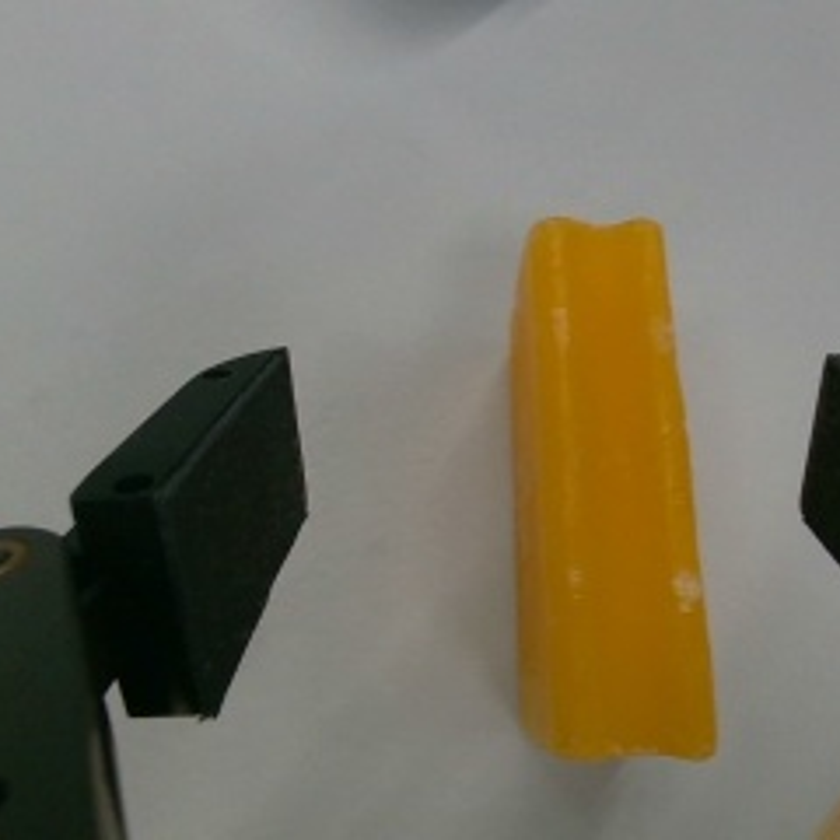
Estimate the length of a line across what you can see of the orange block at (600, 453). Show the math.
Physical size ≈ 10.2 cm
Endpoints: (585, 226), (621, 753)
Size in the image = √((621 − 585)² + (753 − 226)²) = 528 px
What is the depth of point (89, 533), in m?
0.071
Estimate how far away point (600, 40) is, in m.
0.263
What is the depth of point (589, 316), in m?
0.153
